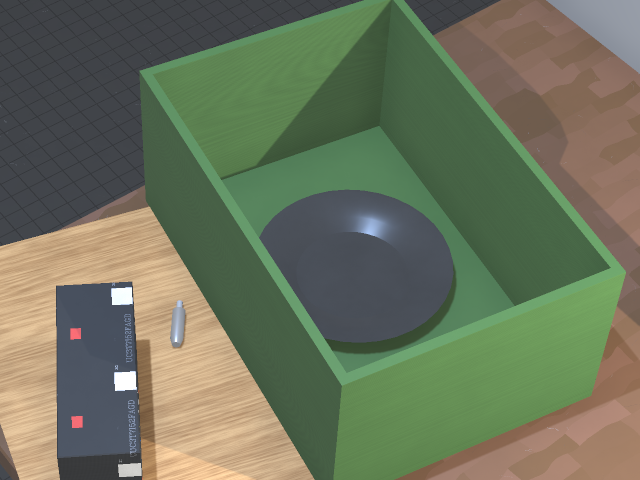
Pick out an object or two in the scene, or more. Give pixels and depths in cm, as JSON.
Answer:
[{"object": "plug", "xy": [177, 324], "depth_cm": 149.3}, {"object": "box", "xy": [97, 383], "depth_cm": 134.5}]

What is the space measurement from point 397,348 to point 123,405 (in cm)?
28.2

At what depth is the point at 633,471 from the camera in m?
1.427

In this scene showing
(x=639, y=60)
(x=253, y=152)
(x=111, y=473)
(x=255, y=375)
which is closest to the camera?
(x=111, y=473)

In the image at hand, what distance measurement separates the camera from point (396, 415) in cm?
133.5

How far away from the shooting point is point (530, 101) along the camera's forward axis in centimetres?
171.9

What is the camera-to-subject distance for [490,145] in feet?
4.834

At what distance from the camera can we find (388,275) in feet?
5.081

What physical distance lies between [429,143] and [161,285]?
287 millimetres

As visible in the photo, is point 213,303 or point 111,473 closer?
point 111,473

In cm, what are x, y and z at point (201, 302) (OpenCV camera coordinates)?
(-10.8, 5.7, 152.6)

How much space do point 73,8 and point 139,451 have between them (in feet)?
6.507

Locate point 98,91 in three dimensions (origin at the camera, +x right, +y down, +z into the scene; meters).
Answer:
(-0.400, -0.268, 3.022)

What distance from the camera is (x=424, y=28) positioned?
1.531 meters

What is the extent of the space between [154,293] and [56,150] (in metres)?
1.439

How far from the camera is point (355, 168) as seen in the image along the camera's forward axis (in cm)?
164.2

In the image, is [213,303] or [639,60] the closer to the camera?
[213,303]

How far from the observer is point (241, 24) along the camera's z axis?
3157 millimetres
